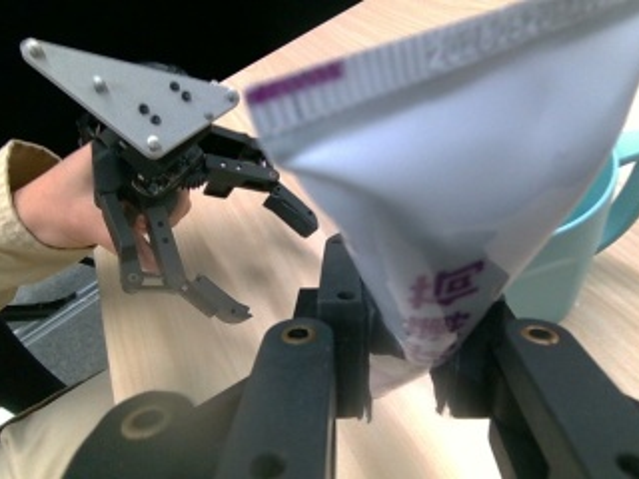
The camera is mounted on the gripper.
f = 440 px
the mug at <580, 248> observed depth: 170 millimetres.
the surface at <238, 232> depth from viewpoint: 381 millimetres.
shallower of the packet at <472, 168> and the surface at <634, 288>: The packet at <472, 168>.
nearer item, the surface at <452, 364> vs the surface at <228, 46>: The surface at <452, 364>.
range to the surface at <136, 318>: 360 millimetres.
